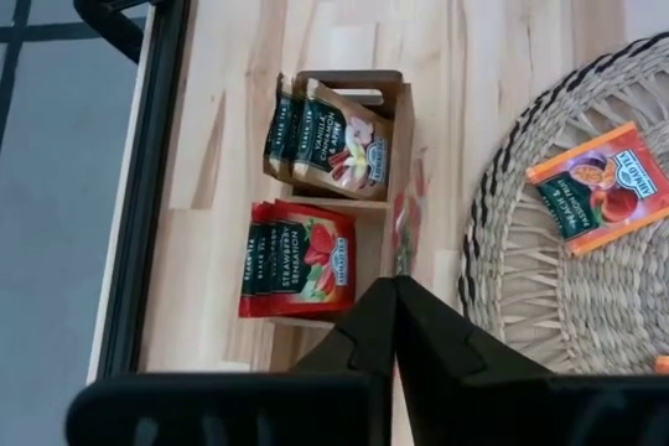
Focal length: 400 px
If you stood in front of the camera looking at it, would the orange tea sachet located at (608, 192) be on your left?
yes

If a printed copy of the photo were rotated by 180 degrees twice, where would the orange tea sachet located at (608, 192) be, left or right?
right

